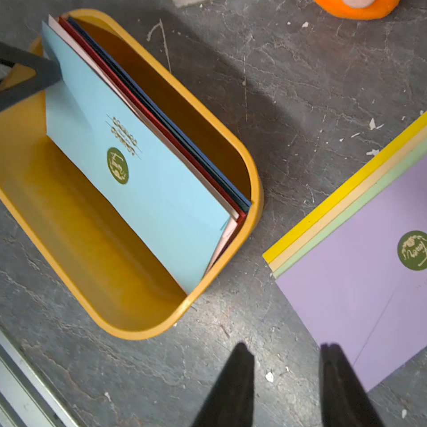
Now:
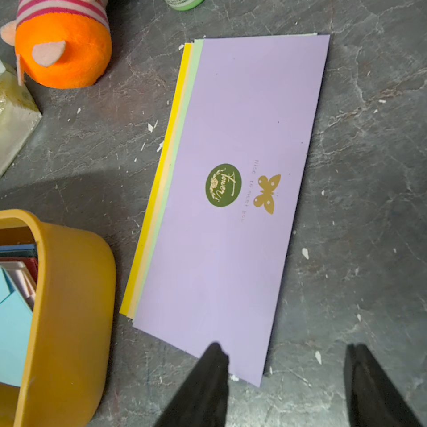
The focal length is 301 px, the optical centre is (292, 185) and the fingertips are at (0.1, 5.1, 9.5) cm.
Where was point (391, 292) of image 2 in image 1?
out of view
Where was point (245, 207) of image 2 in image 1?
[423, 283]
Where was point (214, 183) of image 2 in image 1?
[411, 242]
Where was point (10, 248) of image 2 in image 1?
[227, 182]
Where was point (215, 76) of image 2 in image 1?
out of view
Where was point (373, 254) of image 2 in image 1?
out of view
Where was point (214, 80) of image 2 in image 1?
out of view
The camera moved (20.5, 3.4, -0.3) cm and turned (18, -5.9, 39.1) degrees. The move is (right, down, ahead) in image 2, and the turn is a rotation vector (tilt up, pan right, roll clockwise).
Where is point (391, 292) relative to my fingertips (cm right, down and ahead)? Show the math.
Same point in image 1: out of view, so can't triangulate
Depth ≈ 17.0 cm
Right of the camera ≈ 5.6 cm
Down from the camera ≈ 5.6 cm
Offset = (right, down, depth) − fingertips = (5.6, 5.6, 17.0) − (0.1, 5.1, 9.5) = (5.5, 0.5, 7.5) cm
Between the fingers? no
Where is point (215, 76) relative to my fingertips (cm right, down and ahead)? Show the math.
Same point in image 1: out of view, so can't triangulate
Depth ≈ 24.7 cm
Right of the camera ≈ -6.3 cm
Down from the camera ≈ -8.4 cm
Offset = (right, down, depth) − fingertips = (-6.3, -8.4, 24.7) − (0.1, 5.1, 9.5) = (-6.4, -13.5, 15.2) cm
Between the fingers? no
